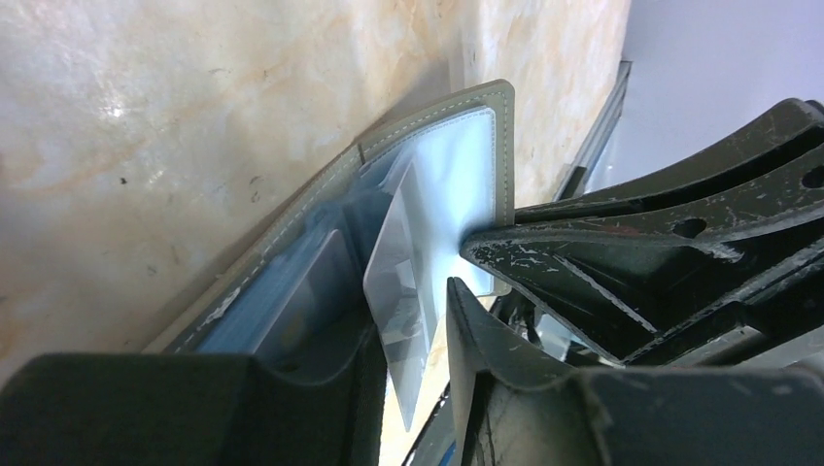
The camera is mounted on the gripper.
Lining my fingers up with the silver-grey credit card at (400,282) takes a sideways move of 5 millimeters left.
